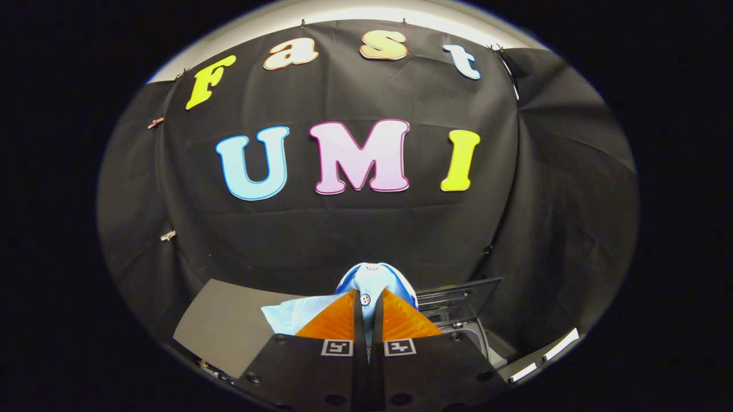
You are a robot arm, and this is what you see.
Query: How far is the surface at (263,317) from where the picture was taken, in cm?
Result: around 48.8 cm
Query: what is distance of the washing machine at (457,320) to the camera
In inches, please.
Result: around 16.7 in
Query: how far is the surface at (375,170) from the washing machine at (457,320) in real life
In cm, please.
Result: around 65.8 cm
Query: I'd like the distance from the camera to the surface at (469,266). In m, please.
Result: around 0.967 m
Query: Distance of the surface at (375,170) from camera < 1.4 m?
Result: yes
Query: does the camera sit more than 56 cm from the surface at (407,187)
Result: yes
